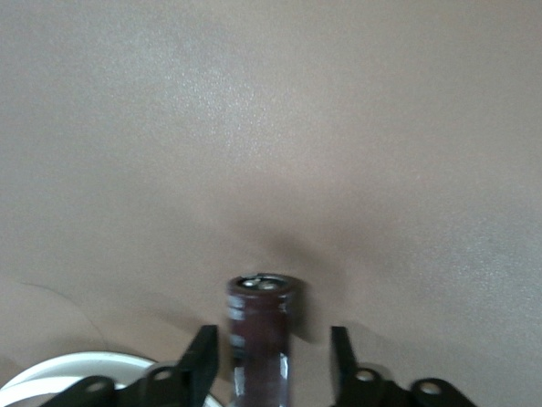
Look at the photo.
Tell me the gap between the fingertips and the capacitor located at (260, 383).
From the end effector fingertips to the capacitor located at (260, 383) it is 17 mm.
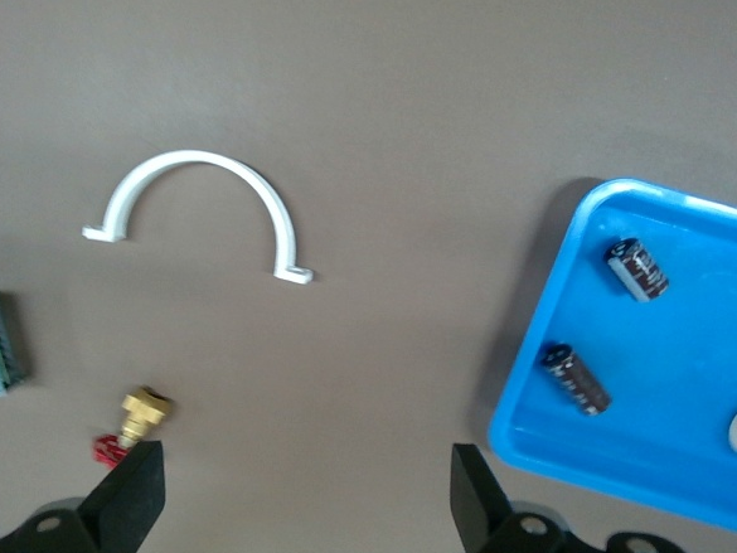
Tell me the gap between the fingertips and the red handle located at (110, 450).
From the end effector fingertips to the red handle located at (110, 450) it is 376 mm.
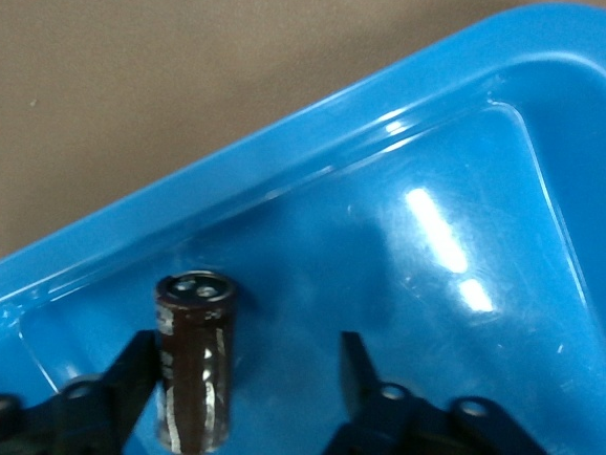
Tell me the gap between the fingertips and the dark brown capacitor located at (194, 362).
From the end effector fingertips to the dark brown capacitor located at (194, 362) it is 36 mm.
